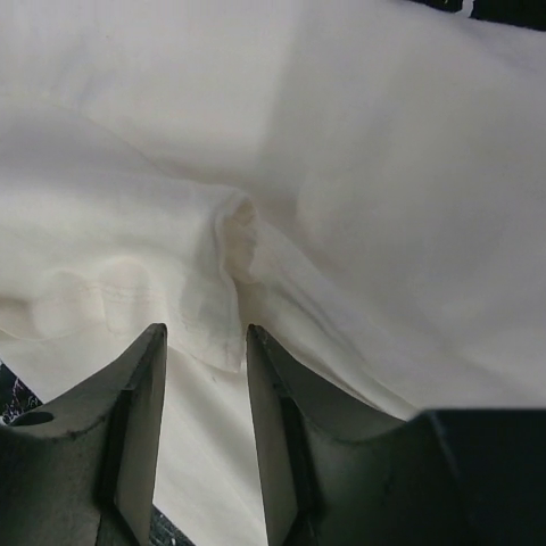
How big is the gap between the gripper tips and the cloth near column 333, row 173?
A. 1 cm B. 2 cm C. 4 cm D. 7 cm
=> D
